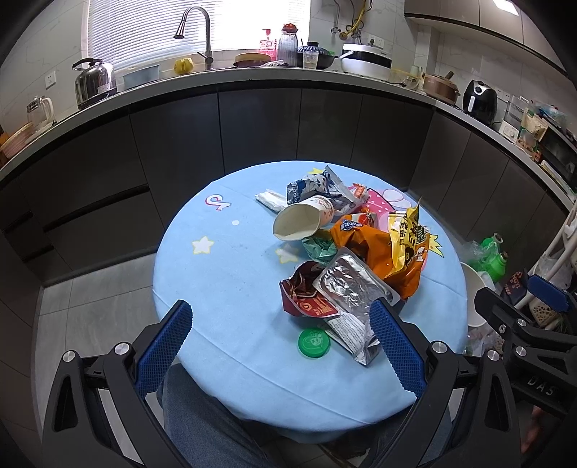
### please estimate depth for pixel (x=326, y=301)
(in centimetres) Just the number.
27.2

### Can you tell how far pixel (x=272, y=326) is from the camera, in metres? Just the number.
0.257

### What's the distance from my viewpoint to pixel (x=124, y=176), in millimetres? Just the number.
694

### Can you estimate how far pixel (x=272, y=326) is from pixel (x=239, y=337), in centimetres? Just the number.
4.2

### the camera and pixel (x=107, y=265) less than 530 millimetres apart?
No

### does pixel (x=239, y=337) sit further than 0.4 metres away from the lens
No

